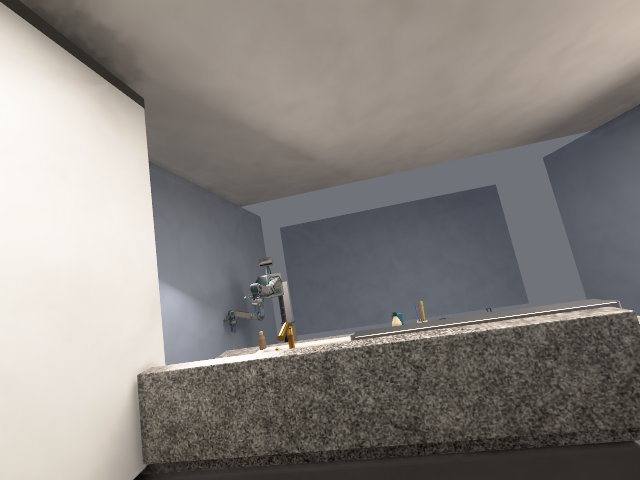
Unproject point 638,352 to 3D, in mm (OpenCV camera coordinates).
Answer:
(937, 331, 664)

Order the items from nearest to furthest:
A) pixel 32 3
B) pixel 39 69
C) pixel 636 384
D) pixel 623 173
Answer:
pixel 636 384 → pixel 39 69 → pixel 32 3 → pixel 623 173

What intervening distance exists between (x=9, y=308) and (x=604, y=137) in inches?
208.86

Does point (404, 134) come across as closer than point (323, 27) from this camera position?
No

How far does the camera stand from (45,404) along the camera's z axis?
62.3cm

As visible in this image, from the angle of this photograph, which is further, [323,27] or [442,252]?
[442,252]

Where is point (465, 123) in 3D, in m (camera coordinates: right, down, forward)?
(1.490, -1.193, 2.313)

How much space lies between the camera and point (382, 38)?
1261mm

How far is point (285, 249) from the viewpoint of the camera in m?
5.73

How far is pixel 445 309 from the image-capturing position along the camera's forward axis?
5.08m

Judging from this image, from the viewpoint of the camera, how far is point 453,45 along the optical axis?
1384mm

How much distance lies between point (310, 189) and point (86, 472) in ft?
10.40

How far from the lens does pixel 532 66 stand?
1676 mm

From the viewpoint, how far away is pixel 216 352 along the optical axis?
2.42 m

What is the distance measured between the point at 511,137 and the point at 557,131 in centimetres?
65.2

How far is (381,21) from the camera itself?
1170 mm

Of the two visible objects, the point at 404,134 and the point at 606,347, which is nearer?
the point at 606,347

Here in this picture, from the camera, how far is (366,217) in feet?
18.13

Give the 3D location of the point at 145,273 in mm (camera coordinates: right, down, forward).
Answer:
(-770, 148, 996)

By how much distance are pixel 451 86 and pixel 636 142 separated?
2.83 metres

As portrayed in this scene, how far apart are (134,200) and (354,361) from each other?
114.2cm

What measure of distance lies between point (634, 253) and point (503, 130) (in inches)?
92.78

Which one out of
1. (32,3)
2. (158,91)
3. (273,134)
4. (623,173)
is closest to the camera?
(32,3)
